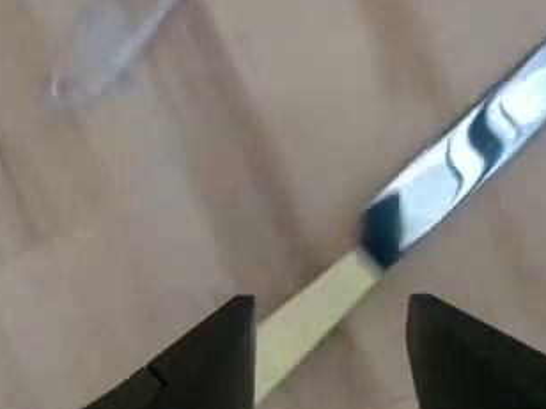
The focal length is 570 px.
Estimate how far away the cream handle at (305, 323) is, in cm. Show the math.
Actual size ~ 1.3 cm
Edge pixels: (285, 303), (320, 338)
Size in pixels = sqrt((320 - 285)**2 + (338 - 303)**2) = 49 px
Depth = focal length * actual size / size in pixels = 570 * 1.3 / 49 = 15.1 cm
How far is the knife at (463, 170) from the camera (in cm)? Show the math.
Actual size ~ 1.6 cm
Edge pixels: (435, 140), (479, 187)
Size in pixels = sqrt((479 - 435)**2 + (187 - 140)**2) = 64 px
Depth = focal length * actual size / size in pixels = 570 * 1.6 / 64 = 14.2 cm
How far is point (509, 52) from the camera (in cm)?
13.7
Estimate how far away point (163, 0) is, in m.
0.15
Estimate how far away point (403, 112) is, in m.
0.14
